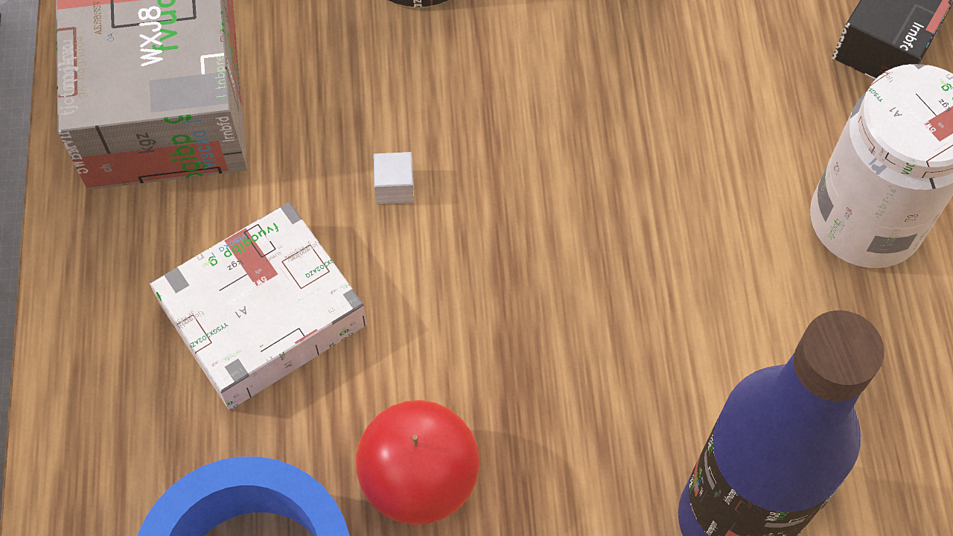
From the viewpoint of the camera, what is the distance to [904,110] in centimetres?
69.2

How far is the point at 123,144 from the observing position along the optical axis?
765 millimetres

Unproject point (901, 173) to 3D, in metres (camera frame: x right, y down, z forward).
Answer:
(0.213, -0.047, 0.691)

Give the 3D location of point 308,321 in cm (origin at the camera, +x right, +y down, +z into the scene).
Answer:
(-8.9, 2.8, 73.6)

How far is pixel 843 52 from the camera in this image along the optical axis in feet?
2.738

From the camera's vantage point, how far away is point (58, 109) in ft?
2.461

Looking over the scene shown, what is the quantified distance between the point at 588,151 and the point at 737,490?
0.895 ft

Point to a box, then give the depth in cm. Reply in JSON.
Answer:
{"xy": [259, 304], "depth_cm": 74.0}

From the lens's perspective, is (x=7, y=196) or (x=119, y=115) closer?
(x=119, y=115)

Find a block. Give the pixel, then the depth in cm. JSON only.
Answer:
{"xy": [393, 178], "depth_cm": 78.3}

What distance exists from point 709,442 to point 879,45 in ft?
1.007

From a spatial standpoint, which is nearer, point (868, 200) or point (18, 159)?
point (868, 200)

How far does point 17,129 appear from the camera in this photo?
5.025 ft

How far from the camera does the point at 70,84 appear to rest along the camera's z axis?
0.757 metres

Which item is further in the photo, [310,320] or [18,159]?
[18,159]

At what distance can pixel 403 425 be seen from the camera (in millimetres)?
682

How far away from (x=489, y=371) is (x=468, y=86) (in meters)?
0.185

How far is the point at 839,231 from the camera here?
0.761 m

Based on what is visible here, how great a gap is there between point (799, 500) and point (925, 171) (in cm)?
19.5
